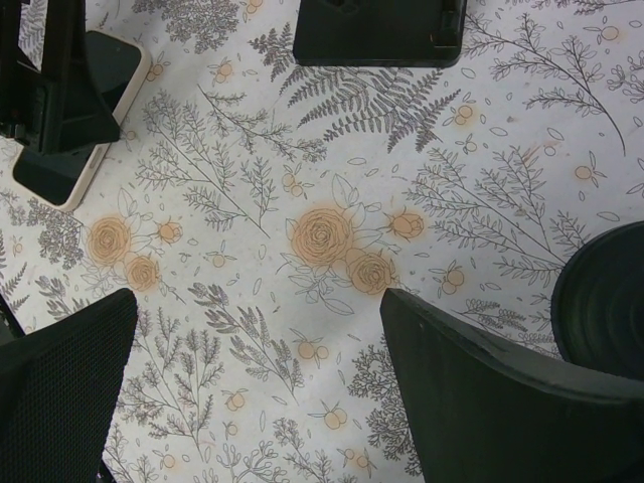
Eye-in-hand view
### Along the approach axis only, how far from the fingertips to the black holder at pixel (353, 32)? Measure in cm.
23.1cm

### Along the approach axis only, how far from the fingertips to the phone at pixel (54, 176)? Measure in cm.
19.3cm

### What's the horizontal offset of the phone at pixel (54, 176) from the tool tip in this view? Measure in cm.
17.1cm left

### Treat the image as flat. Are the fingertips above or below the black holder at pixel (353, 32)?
below

